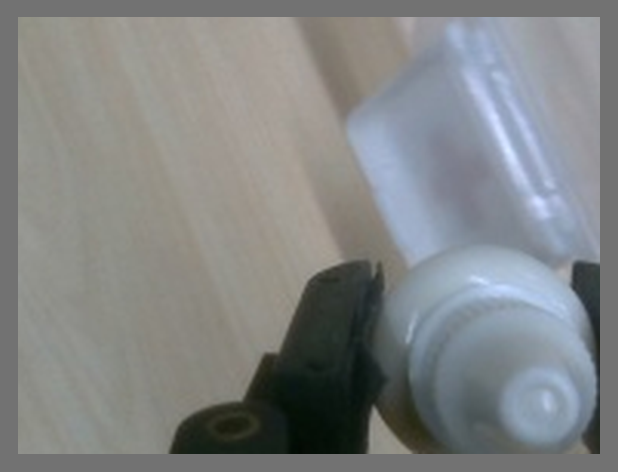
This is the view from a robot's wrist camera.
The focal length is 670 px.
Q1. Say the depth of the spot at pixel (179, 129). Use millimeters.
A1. About 266mm.

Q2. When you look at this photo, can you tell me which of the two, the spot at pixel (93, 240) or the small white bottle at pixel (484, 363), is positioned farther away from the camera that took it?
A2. The spot at pixel (93, 240).

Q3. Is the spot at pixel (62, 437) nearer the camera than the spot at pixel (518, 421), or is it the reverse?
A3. The spot at pixel (518, 421).

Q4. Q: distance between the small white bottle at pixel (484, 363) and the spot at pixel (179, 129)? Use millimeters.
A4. About 210mm.

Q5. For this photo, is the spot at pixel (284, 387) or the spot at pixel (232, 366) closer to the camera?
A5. The spot at pixel (284, 387).

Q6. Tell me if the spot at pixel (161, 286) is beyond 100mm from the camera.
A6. Yes.

